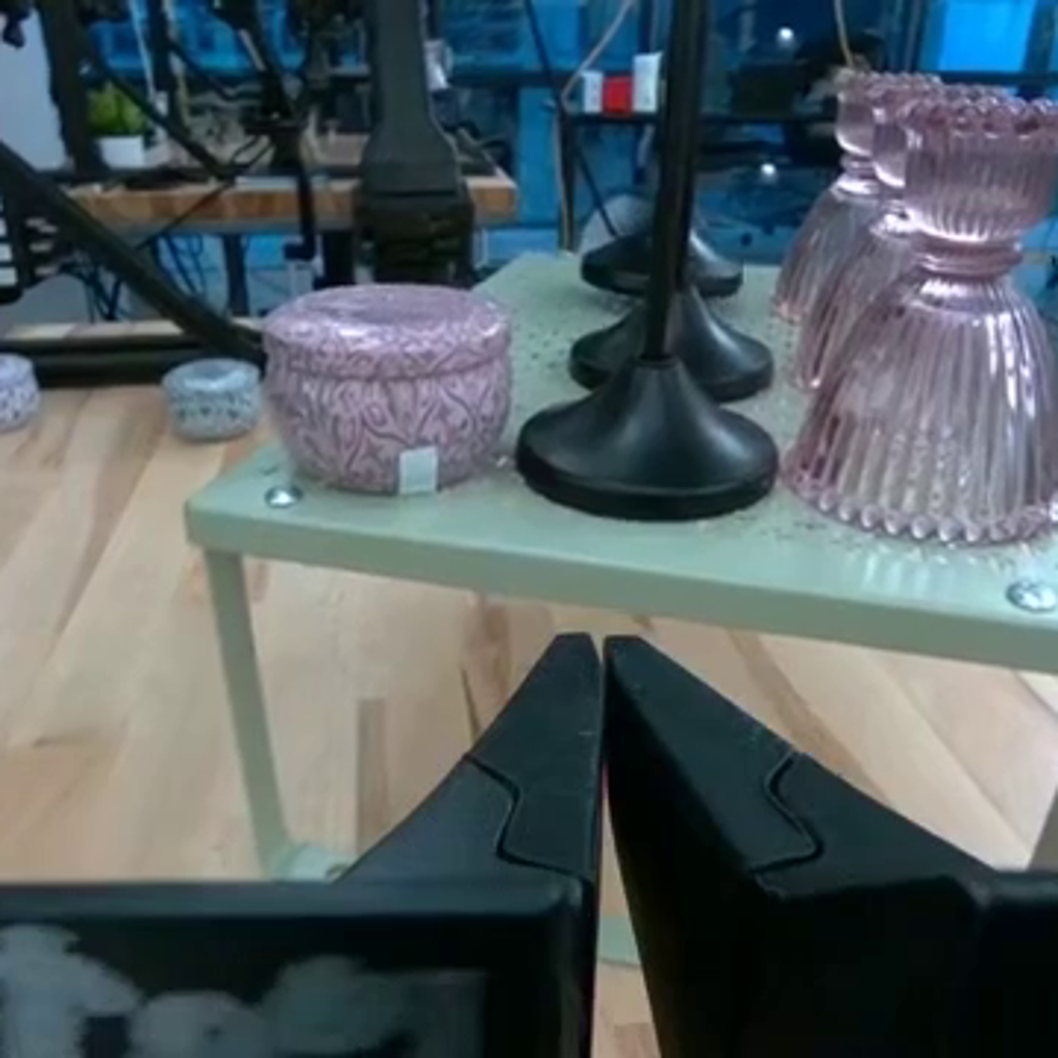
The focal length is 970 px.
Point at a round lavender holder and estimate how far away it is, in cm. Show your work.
Position in the image: (392, 368)
Opposite edges: (265, 389), (509, 389)
Apparent size = 509 − 265 = 244 px
Physical size ≈ 5.9 cm
Distance from the camera = focal length × physical size ÷ apparent size = 970 × 5.9 ÷ 244 = 23.5 cm
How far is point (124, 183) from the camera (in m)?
1.657
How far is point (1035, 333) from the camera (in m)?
0.219
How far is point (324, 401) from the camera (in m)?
0.223
